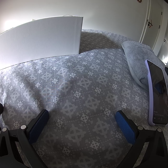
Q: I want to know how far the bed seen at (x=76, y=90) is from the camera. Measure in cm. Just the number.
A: 14.6
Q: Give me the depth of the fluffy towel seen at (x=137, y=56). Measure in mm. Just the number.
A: 192
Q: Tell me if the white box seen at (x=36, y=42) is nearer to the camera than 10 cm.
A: no
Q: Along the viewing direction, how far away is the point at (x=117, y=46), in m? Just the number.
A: 0.337
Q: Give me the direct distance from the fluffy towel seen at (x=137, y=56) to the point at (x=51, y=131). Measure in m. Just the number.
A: 0.274
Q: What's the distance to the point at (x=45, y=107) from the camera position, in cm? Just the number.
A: 11.9
